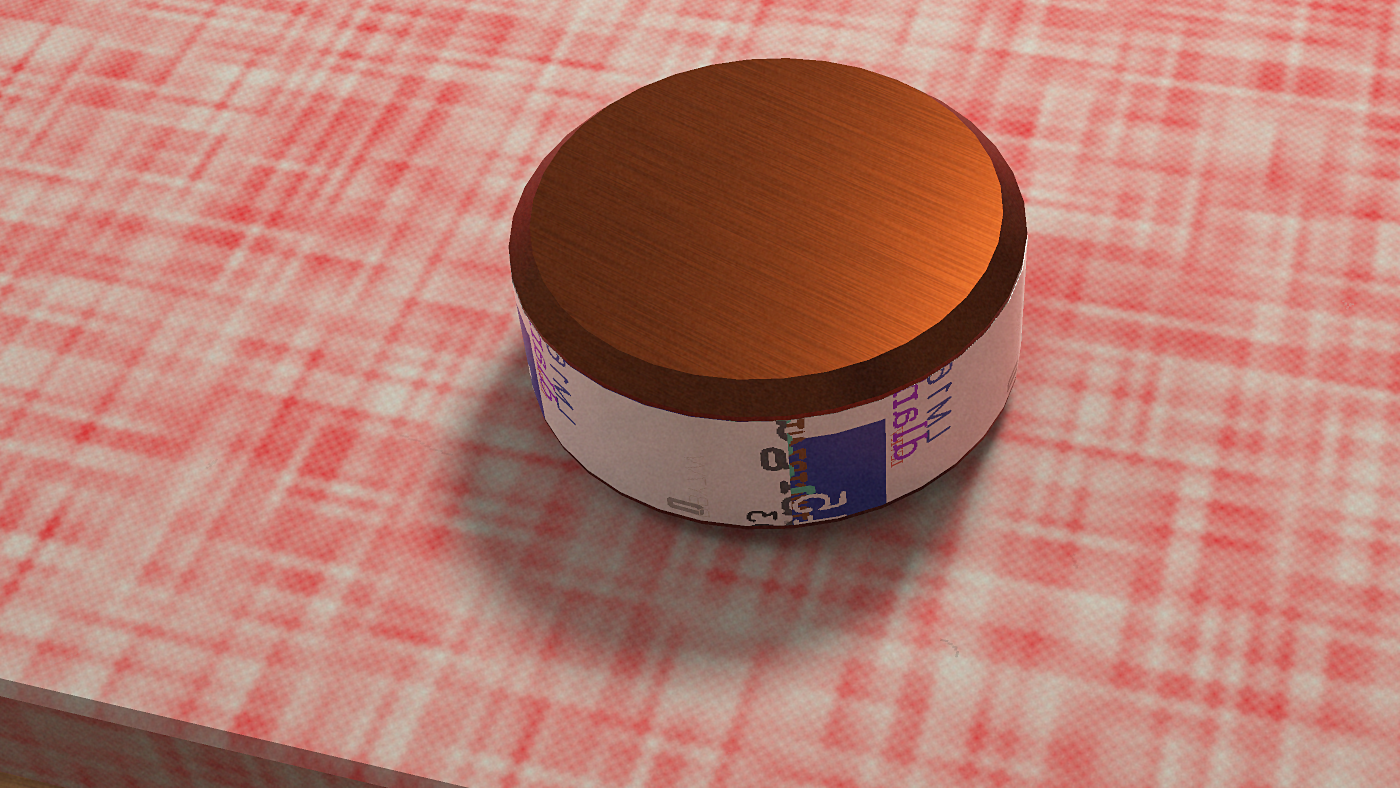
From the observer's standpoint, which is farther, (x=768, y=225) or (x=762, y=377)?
(x=768, y=225)

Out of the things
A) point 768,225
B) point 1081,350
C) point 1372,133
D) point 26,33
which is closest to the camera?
point 768,225

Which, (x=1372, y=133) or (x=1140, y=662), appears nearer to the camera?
(x=1140, y=662)

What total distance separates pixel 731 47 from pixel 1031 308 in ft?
0.311

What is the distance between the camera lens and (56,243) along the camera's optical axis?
1.289ft

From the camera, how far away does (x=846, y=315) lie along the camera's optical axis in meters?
0.315

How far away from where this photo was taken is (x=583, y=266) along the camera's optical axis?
1.073 feet

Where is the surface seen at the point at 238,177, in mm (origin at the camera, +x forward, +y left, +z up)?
(402, 91, 43)

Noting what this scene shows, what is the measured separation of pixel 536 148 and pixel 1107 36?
0.117 meters

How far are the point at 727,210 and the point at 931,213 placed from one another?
1.30 inches

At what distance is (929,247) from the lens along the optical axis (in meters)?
0.324

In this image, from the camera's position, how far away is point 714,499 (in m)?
0.324

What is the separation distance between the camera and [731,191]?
337mm

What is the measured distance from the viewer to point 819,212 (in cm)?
33.2

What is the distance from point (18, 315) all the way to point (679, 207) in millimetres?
132

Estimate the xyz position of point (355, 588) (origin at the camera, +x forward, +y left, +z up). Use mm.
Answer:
(331, 56, -31)

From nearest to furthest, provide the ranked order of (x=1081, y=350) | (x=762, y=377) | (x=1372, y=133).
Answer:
(x=762, y=377) < (x=1081, y=350) < (x=1372, y=133)

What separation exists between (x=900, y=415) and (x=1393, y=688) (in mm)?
83

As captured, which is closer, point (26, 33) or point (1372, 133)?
point (1372, 133)

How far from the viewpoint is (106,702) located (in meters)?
0.319

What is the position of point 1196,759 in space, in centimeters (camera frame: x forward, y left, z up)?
(29.8, -7.2, -5.3)

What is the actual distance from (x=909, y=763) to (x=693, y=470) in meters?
0.056

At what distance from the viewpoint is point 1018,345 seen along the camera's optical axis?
0.341 metres
